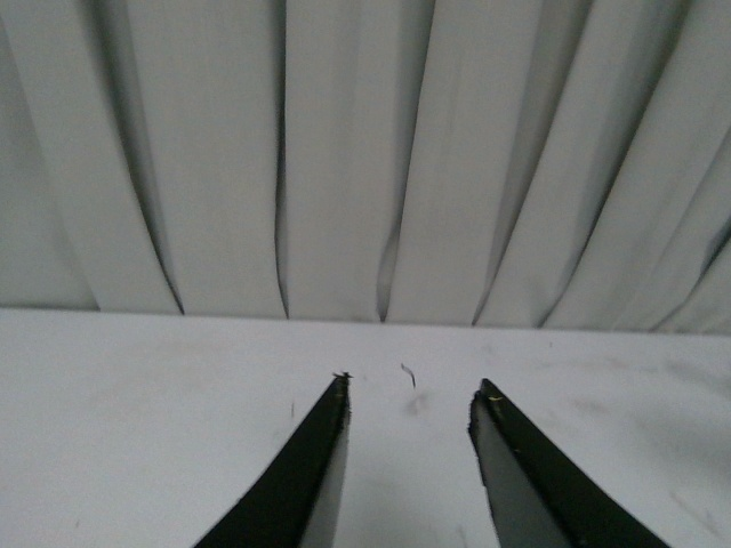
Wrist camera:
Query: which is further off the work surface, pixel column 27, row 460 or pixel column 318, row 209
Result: pixel column 318, row 209
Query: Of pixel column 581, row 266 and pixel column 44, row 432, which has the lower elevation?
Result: pixel column 44, row 432
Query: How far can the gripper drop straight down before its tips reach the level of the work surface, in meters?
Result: 0.261
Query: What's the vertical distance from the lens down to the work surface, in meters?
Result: 0.331
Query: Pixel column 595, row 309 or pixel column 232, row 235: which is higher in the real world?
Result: pixel column 232, row 235
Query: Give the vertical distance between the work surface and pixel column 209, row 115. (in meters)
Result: 0.243
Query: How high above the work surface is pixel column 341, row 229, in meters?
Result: 0.137
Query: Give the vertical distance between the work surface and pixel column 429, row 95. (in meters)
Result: 0.271
